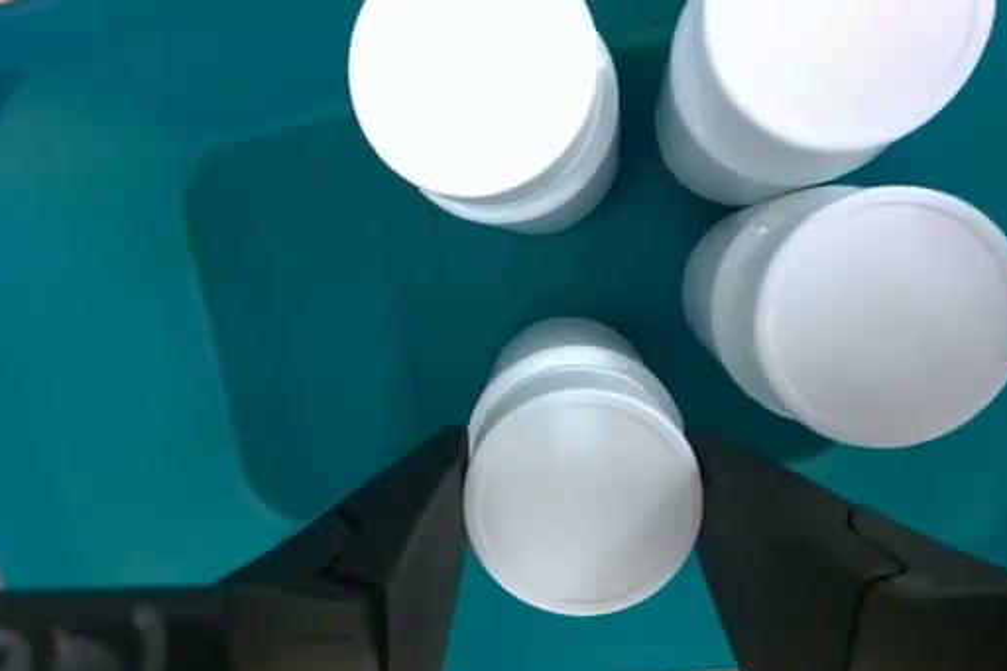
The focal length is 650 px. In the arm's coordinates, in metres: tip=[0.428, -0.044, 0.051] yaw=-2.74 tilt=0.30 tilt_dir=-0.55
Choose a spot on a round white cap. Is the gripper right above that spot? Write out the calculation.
Round white cap: pixel (474, 69)
Where the gripper would land: (591, 460)
Gap right in the picture ≈ -0.018 m
Gap up in the picture ≈ 0.062 m
Picture right, in the arm's axes = (cos(yaw), sin(yaw)) = (cos(-2.74), sin(-2.74)) = (-0.920, -0.391)
Picture up, in the arm's axes = (-sin(yaw), cos(yaw)) = (0.391, -0.920)
Move = gap right · picture right + gap up · picture up = -0.018 · (-0.920, -0.391) + 0.062 · (0.391, -0.920) = (0.041, -0.050) m
Goal = tip + move = (0.428, -0.044) + (0.041, -0.050) = (0.469, -0.094) m
Length of the move = √(0.041² + (-0.050)²) = 0.065 m
Lined up (within 0.02 m)? 0.065 ≥ 0.02, so no
